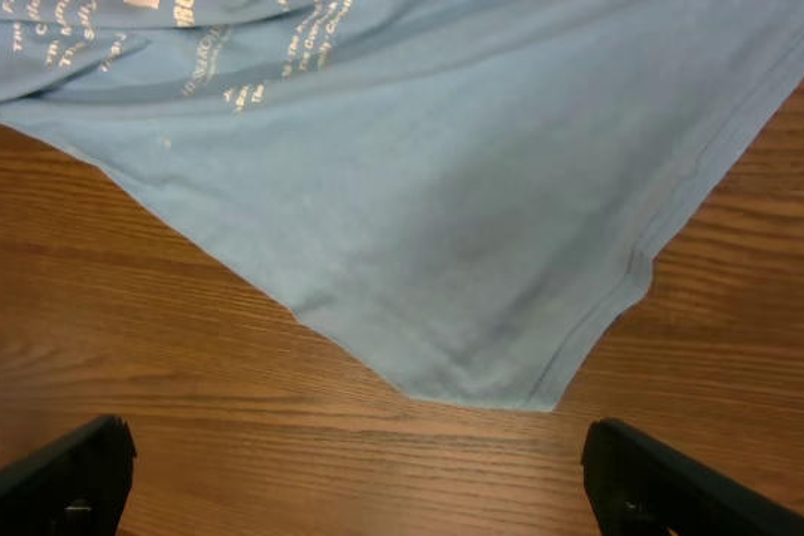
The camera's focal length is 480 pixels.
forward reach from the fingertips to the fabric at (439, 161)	8.0 inches
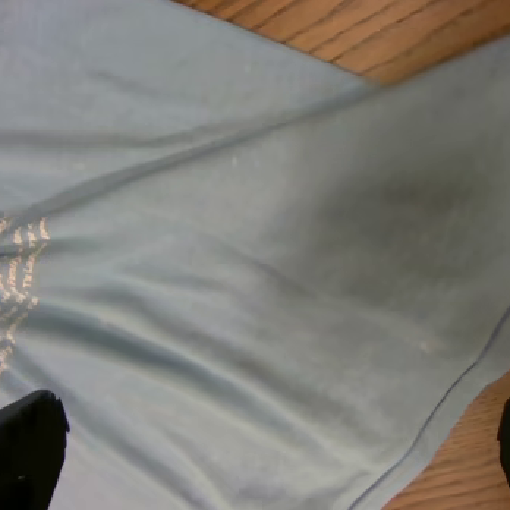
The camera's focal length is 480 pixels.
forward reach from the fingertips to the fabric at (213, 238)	6.3 inches
